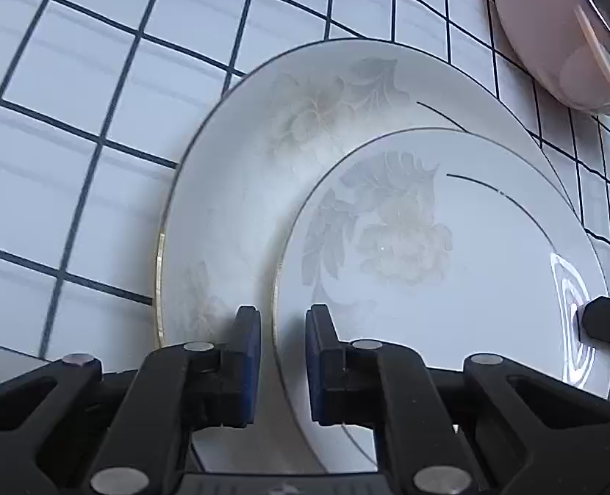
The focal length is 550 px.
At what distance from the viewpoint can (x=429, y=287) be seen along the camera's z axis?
0.191m

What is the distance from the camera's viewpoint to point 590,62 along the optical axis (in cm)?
25.3

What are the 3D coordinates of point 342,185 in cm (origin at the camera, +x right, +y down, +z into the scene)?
(1.3, -2.1, 18.3)

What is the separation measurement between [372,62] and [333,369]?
13.4cm

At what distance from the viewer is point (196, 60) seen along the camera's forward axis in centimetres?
19.9

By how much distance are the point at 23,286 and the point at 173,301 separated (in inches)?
2.02

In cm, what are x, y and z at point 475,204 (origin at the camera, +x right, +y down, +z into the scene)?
(6.7, -1.6, 20.7)

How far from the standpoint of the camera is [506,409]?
0.077 m

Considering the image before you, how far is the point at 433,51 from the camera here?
0.895 feet

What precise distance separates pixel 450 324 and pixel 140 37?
0.509ft

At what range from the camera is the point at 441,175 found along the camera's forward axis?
203mm

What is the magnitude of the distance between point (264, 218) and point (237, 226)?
0.036 ft

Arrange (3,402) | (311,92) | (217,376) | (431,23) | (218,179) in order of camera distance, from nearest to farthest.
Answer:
(3,402) < (217,376) < (218,179) < (311,92) < (431,23)

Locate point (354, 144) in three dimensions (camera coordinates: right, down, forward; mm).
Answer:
(18, -37, 196)

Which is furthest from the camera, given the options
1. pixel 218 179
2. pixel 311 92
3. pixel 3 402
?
pixel 311 92

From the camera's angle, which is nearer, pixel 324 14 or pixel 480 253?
pixel 480 253

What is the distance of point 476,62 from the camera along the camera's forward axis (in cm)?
29.2

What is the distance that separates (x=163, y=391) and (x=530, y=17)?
292 mm

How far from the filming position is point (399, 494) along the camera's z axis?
0.202ft

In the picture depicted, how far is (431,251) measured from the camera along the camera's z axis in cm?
19.5

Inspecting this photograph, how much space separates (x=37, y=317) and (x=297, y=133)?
0.336ft

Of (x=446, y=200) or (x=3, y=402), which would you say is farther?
(x=446, y=200)
